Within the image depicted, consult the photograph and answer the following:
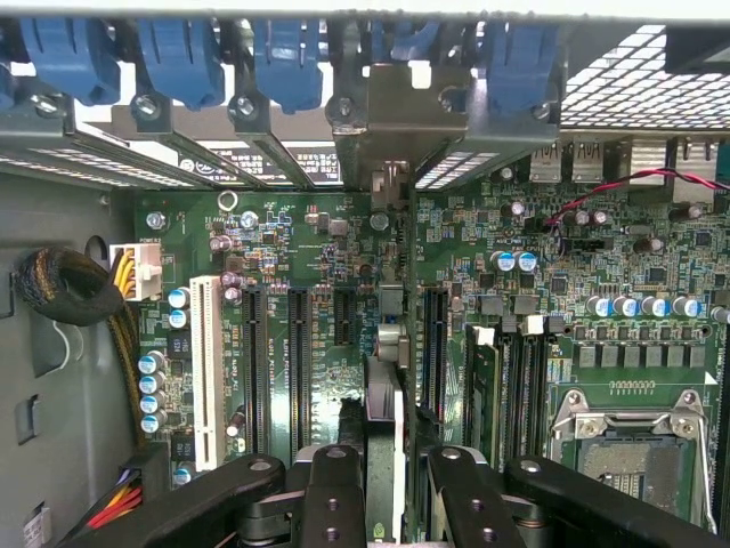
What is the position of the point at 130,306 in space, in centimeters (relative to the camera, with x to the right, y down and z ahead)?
(-10.6, 1.2, 20.2)

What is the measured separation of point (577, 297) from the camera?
0.207m

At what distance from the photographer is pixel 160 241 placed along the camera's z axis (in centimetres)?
20.0

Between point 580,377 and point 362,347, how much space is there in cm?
10.3

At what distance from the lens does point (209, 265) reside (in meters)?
0.202

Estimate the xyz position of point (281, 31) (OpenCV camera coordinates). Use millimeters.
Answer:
(-14, -42, 76)

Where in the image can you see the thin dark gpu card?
(383, 399)

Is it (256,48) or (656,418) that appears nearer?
(256,48)

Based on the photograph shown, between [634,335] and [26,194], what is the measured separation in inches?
9.88

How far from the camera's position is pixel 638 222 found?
204mm

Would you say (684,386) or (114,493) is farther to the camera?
(684,386)

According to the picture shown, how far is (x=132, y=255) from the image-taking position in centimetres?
17.9

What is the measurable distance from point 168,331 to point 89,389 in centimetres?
3.8

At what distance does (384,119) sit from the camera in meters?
0.092

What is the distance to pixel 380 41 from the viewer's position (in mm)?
85

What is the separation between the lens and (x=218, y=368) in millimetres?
201

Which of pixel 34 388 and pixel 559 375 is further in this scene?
pixel 559 375

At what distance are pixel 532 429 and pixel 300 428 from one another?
10.9 centimetres
